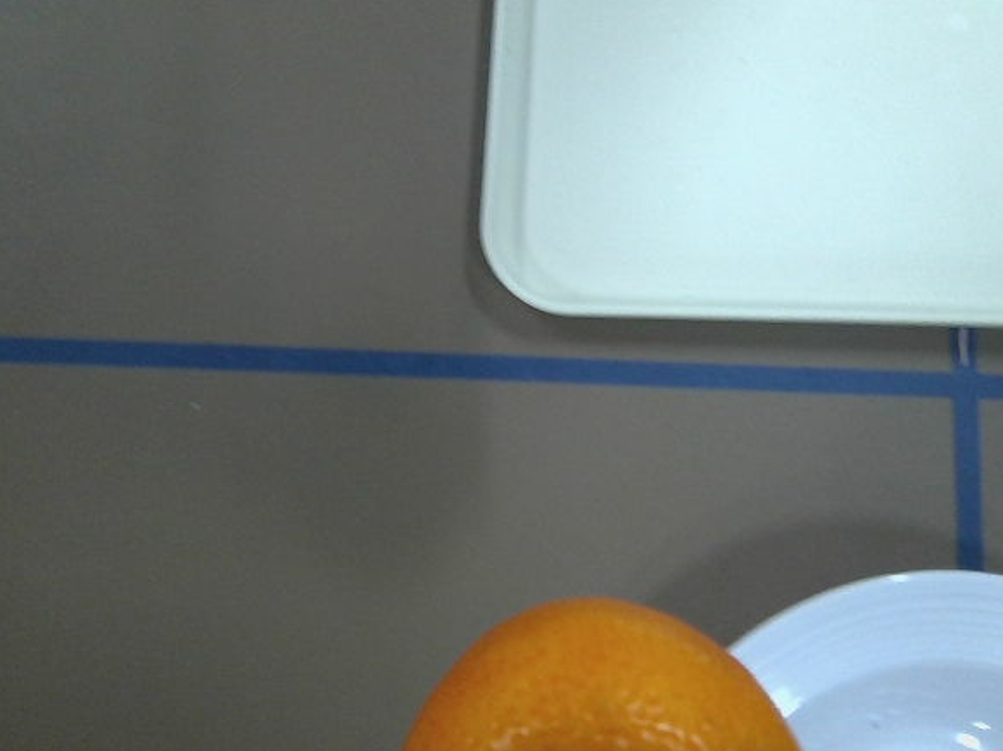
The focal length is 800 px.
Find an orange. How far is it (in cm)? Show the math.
Position in the image: (591, 700)
Edges: (427, 700), (769, 700)
Span in the image = 769 - 427 = 342 px
Actual span ≈ 7.4 cm
Depth = focal length × actual span / span in the image = 800 × 7.4 / 342 = 17.3 cm
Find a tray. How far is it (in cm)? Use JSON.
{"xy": [813, 147], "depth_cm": 32.2}
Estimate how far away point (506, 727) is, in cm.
16.0
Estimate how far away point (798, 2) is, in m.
0.335
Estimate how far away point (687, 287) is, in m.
0.311
